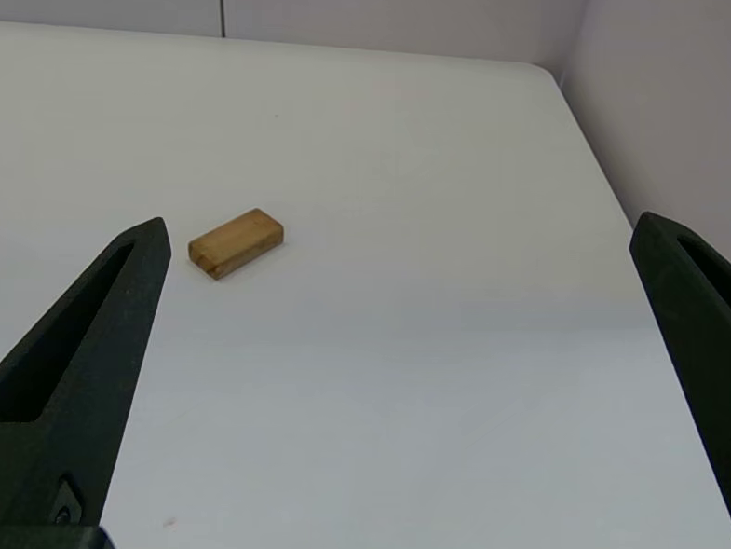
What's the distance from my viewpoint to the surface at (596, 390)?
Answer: It's about 34.4 cm away.
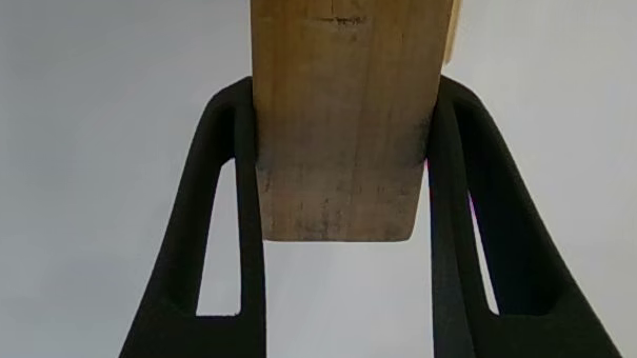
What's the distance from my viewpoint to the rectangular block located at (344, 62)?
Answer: It's about 11.6 cm away.
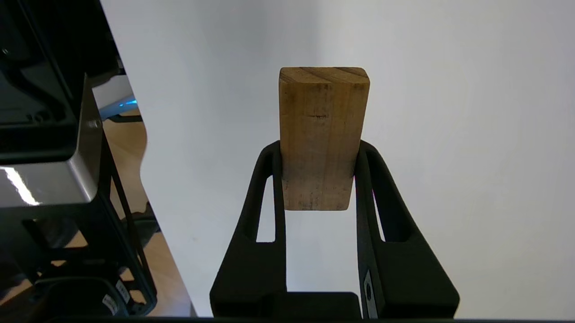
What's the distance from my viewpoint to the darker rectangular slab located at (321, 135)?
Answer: It's about 10.2 cm away.
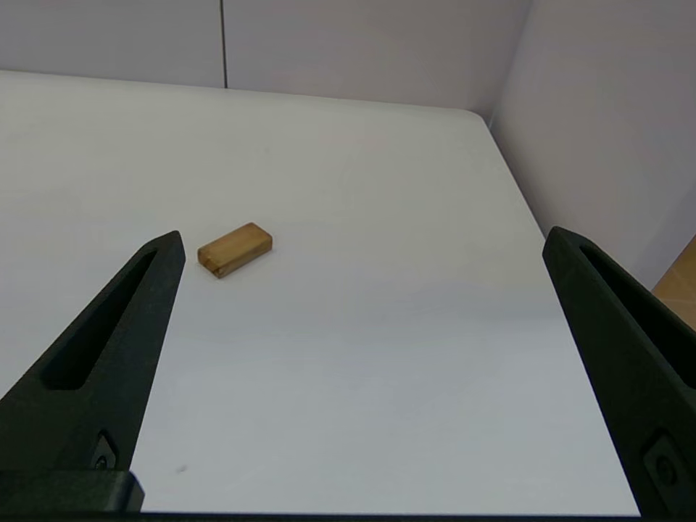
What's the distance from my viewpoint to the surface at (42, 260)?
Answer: It's about 36.9 cm away.
